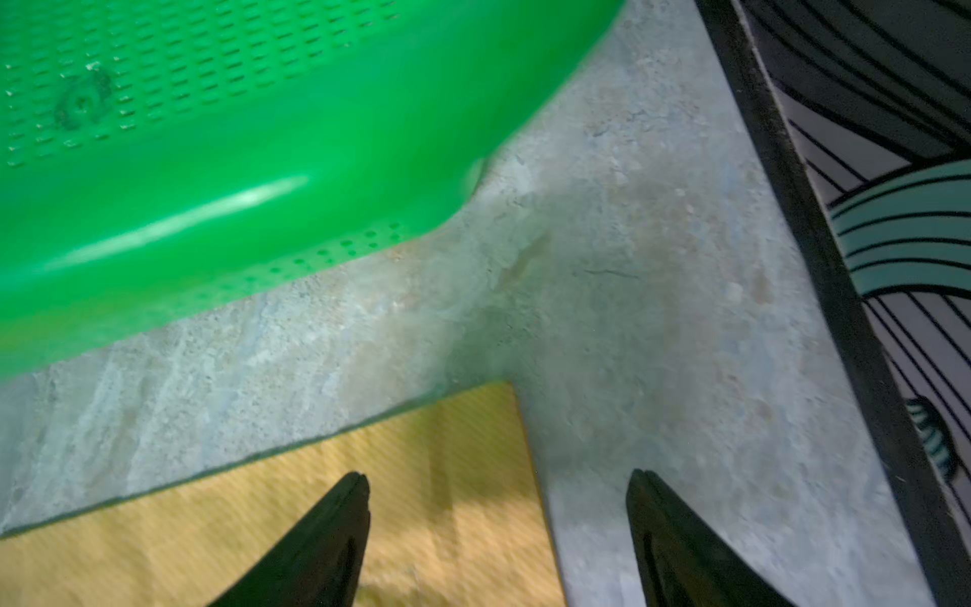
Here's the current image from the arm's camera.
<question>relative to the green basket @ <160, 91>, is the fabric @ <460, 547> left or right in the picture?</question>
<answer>right</answer>
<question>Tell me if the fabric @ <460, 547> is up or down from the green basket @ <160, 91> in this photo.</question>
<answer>down</answer>
